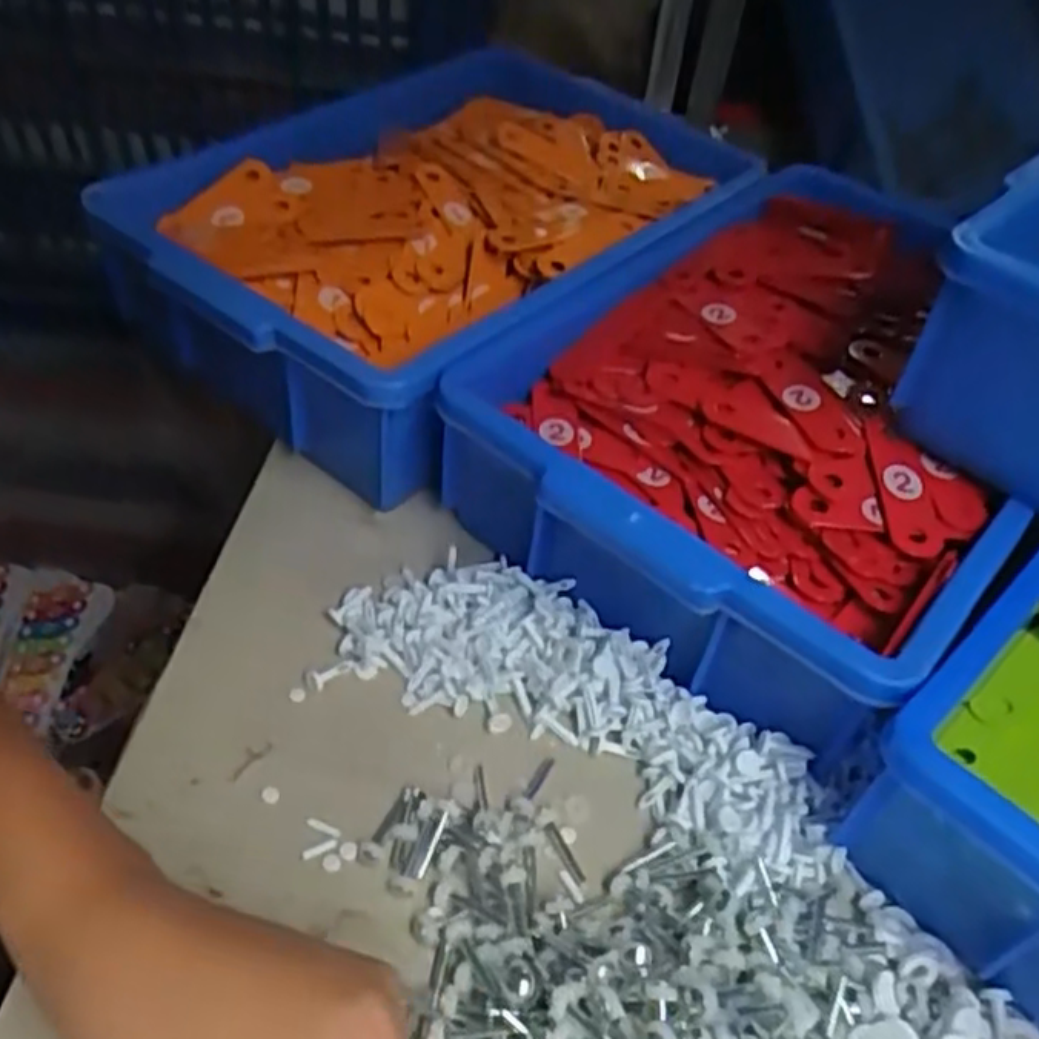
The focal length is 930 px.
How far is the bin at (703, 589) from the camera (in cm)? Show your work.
Endpoints: (452, 367), (933, 673)
True span ≈ 30.8 cm
Span in the image = √((933 - 452)² + (673 - 367)²) = 570 px
Distance = focal length · true span / span in the image = 930 · 30.8 / 570 = 50.3 cm
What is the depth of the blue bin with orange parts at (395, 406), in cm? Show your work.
Endpoints: (275, 437), (632, 97)
True span ≈ 30.8 cm
Span in the image = √((632 - 275)² + (437 - 97)²) = 493 px
Distance = focal length · true span / span in the image = 930 · 30.8 / 493 = 58.1 cm
